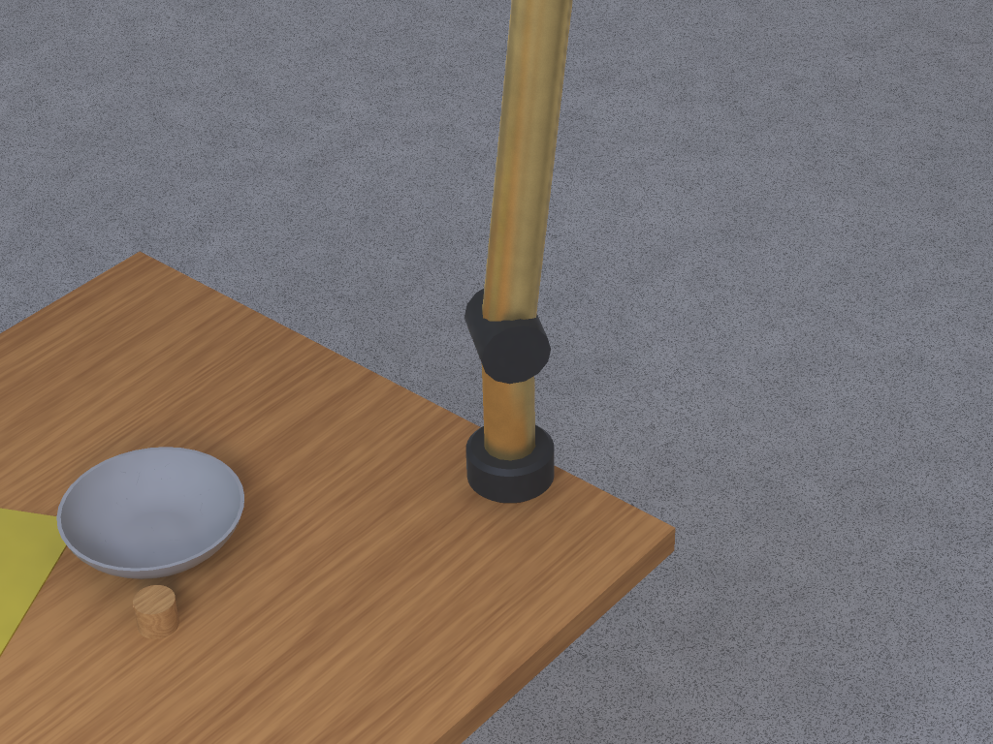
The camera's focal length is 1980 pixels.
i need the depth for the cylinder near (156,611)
1.41 m.
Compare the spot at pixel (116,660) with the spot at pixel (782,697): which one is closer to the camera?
The spot at pixel (116,660).
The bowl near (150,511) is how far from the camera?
1.53 m.
